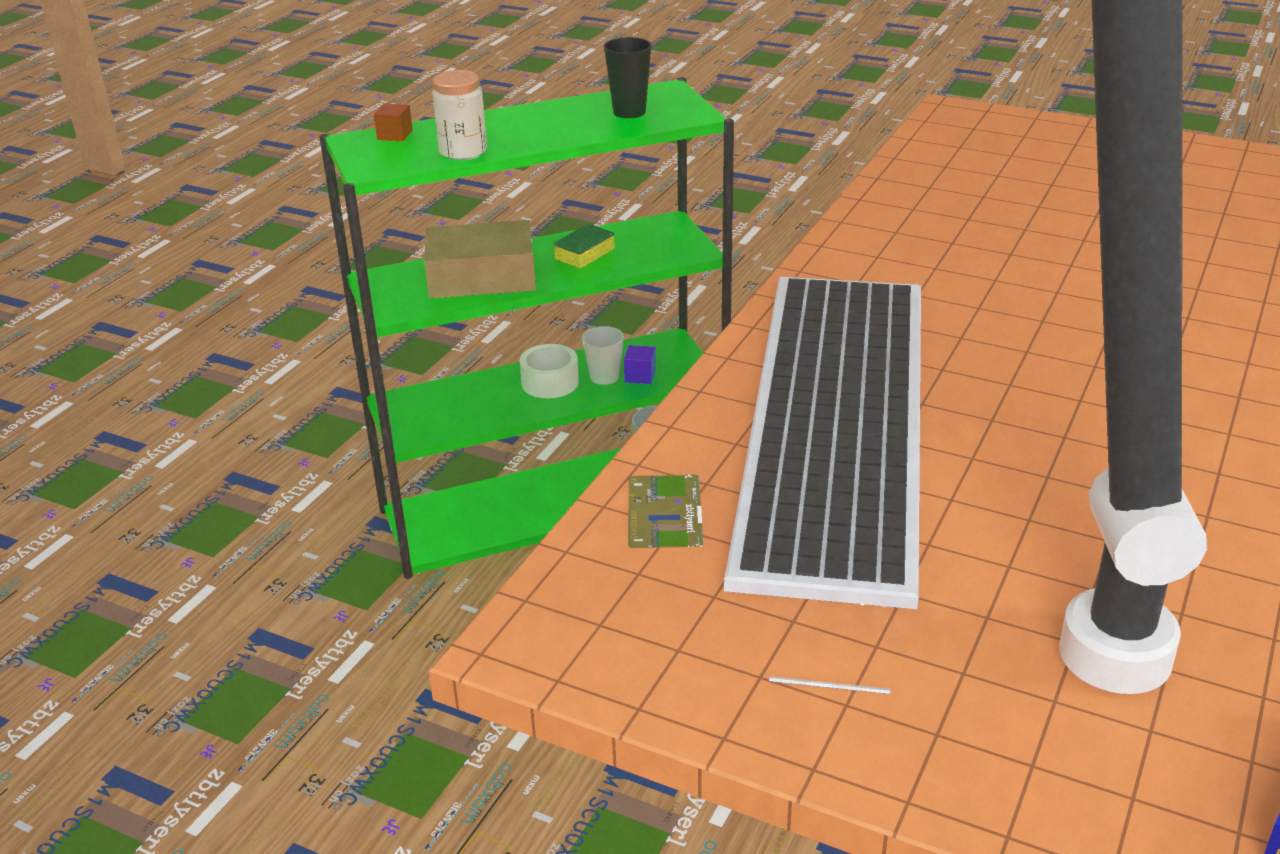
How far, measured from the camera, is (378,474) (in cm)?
247.6

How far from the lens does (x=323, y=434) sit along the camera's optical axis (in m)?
2.74

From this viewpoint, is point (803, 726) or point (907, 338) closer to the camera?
point (803, 726)

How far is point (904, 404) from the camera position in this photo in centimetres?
111.7

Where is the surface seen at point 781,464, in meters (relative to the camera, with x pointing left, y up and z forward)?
(-0.107, -0.028, 1.059)

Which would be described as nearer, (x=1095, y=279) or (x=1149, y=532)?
(x=1149, y=532)

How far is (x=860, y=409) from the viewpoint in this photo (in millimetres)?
1118

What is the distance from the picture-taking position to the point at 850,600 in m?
0.94

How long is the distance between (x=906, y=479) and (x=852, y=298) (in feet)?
0.90

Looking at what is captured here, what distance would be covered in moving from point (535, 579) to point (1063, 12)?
4.29 metres

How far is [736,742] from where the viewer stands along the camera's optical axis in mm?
849

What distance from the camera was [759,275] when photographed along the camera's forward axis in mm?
3233

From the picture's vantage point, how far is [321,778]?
2017 mm

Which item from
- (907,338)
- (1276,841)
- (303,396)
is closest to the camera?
(1276,841)

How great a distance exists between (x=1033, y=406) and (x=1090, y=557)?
0.19m

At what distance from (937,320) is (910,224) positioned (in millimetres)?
193

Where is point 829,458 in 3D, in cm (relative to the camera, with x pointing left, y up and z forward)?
(-14.3, -2.4, 105.9)
